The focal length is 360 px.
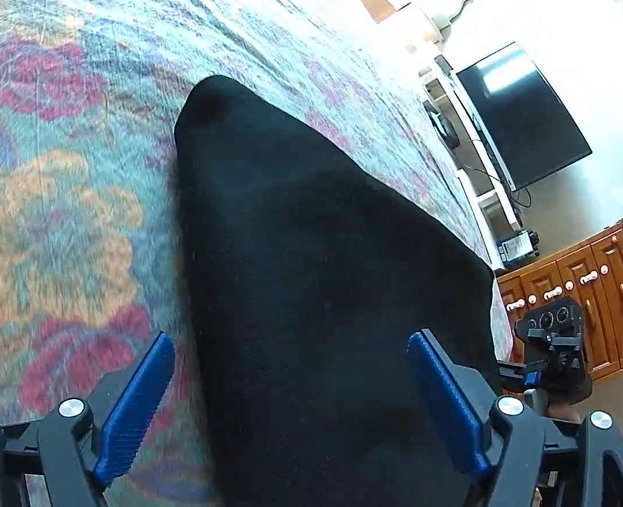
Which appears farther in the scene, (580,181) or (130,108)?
(580,181)

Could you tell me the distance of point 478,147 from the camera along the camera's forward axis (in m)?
1.602

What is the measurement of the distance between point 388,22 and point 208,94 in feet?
7.490

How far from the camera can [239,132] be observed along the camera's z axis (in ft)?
0.592

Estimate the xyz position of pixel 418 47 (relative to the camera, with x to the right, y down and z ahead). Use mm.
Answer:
(707, -1314, 1928)

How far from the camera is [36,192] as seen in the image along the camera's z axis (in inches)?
4.00

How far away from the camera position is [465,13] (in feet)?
6.358

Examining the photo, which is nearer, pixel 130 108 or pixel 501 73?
pixel 130 108

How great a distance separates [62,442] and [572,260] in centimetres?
161.8

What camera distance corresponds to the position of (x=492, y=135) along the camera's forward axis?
1.632 metres

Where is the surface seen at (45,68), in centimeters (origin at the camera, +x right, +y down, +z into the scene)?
(-12.4, -8.7, 11.5)

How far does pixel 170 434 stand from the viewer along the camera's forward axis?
0.112 meters

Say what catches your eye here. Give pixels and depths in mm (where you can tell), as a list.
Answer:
- bed [2, 115]: 93 mm
- folded black pants [318, 271]

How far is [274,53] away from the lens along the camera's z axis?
1.011 feet

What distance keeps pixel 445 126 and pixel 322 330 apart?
1.919 m

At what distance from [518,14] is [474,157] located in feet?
3.976

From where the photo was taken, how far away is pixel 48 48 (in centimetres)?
11.7
